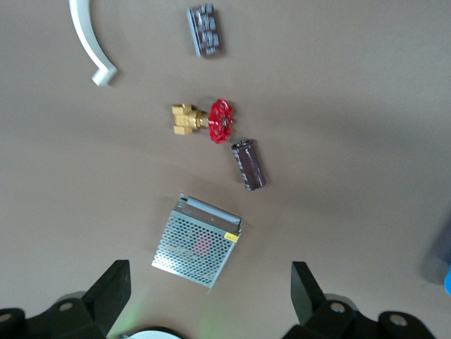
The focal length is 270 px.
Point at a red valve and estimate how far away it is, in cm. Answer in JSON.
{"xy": [220, 120], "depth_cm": 31.2}
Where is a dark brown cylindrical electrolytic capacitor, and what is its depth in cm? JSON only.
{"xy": [244, 153], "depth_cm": 34.0}
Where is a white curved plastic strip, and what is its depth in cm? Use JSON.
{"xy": [80, 12], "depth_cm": 30.2}
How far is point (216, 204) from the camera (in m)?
0.404
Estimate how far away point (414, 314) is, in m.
0.445
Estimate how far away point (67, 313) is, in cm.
10.0
